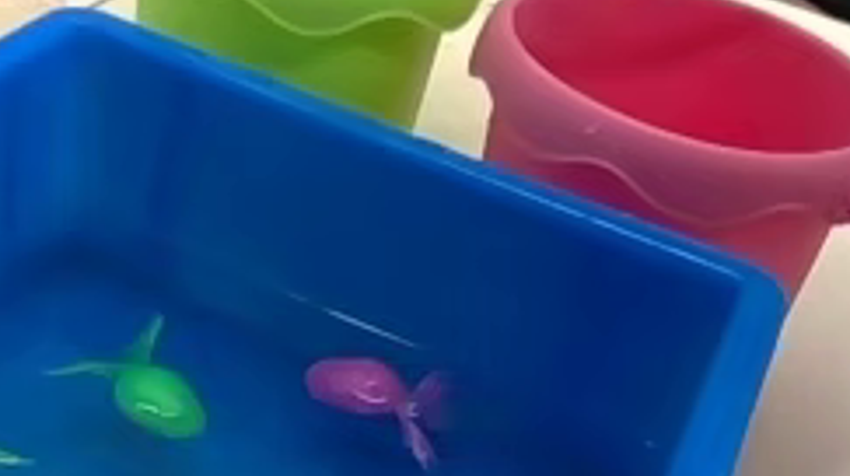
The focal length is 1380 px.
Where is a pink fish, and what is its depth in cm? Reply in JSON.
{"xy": [348, 383], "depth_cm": 33.8}
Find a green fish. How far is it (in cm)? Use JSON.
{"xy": [155, 393], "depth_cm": 32.9}
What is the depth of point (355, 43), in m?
0.385
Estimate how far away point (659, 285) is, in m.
0.309
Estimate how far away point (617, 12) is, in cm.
41.5
